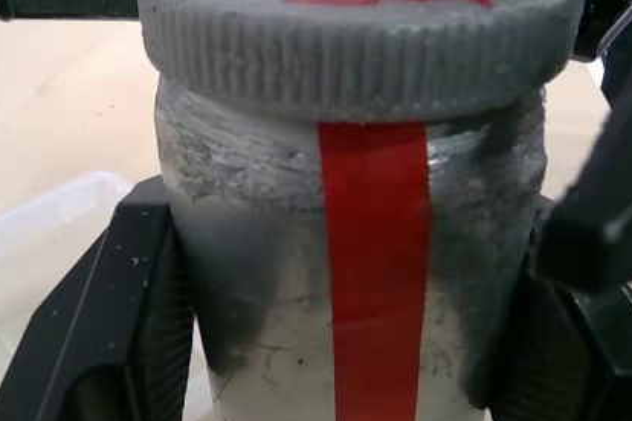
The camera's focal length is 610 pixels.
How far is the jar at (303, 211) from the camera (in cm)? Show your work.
True span ≈ 4.0 cm
Endpoints: (173, 211), (533, 211)
Span in the image = 533 - 173 = 360 px
Depth = focal length · true span / span in the image = 610 · 4.0 / 360 = 6.8 cm
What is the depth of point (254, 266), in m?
0.06
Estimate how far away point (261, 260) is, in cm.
6.2
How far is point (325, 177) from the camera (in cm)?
5.7
